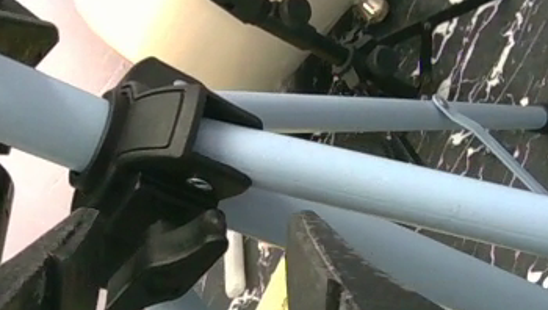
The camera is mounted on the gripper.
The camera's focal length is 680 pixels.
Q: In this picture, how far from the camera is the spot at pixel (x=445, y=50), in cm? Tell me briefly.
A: From the viewpoint of this photo, the spot at pixel (x=445, y=50) is 54 cm away.
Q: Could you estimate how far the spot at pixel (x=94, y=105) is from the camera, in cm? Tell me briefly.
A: From the viewpoint of this photo, the spot at pixel (x=94, y=105) is 16 cm away.
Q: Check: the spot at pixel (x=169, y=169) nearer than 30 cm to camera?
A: Yes
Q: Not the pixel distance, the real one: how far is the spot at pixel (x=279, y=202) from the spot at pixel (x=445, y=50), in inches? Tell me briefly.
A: From the spot at pixel (x=279, y=202) to the spot at pixel (x=445, y=50) it is 15 in.
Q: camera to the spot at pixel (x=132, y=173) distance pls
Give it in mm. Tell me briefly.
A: The distance from the camera to the spot at pixel (x=132, y=173) is 148 mm.
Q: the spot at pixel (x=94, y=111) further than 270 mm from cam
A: No
